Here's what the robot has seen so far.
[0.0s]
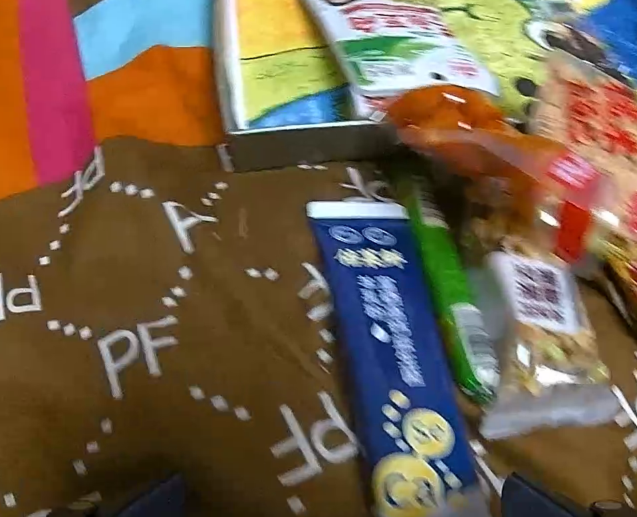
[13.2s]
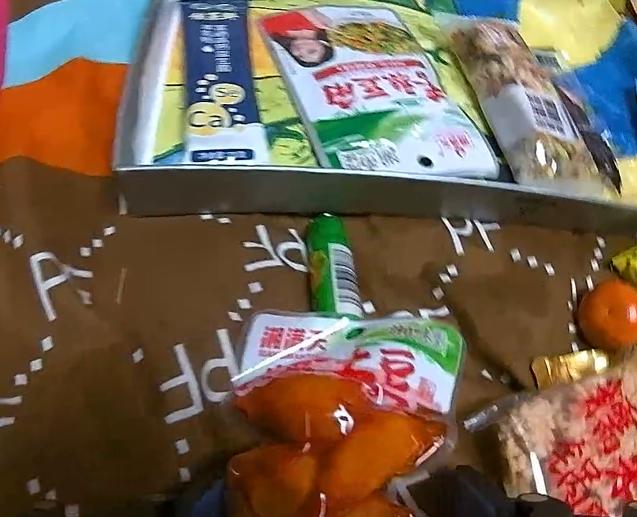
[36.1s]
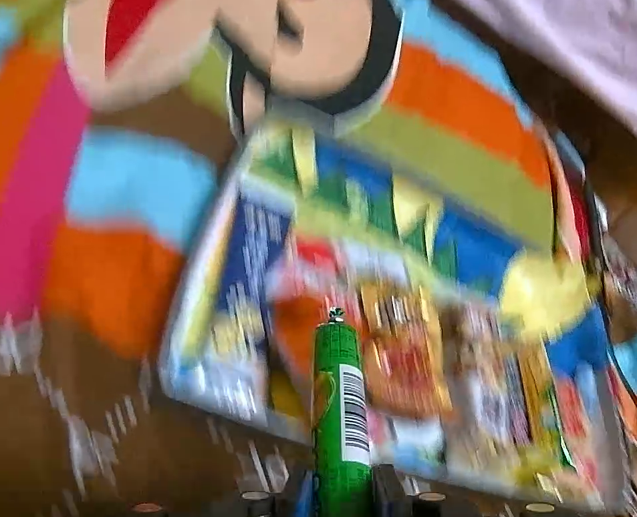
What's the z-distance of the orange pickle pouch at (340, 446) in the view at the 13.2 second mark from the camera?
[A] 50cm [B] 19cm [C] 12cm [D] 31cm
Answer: C
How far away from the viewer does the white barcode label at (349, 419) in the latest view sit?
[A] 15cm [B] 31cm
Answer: A
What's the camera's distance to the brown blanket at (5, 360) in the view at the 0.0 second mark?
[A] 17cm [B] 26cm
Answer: A
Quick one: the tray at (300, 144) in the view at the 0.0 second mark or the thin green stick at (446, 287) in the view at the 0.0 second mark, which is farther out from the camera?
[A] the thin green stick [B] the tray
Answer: B
